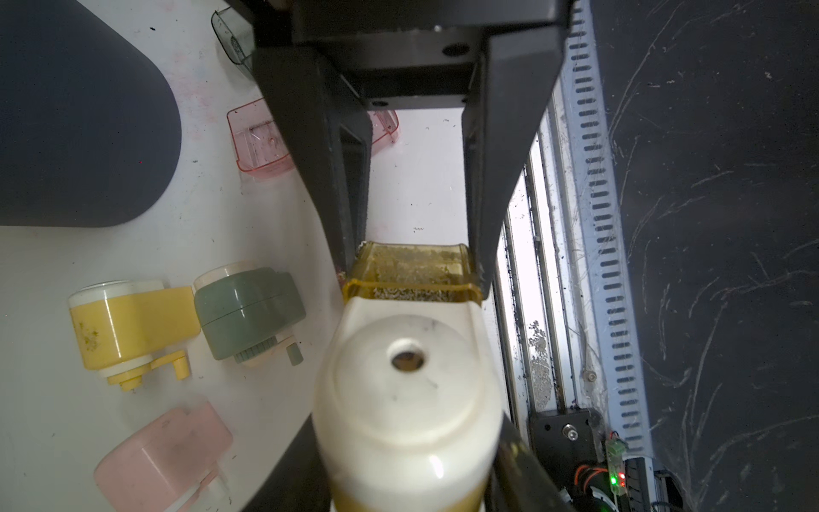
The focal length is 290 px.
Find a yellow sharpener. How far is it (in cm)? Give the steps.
Position in the image: (132, 318)
Edge pixels: (126, 280), (145, 373)
Span in pixels = sqrt((145 - 126)^2 + (373 - 280)^2) = 95 px
Actual span: about 7.7 cm
Distance = focal length * actual span / span in pixels = 290 * 7.7 / 95 = 23.5 cm
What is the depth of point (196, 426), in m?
0.276
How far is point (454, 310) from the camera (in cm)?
8.2
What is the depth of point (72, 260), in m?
0.313
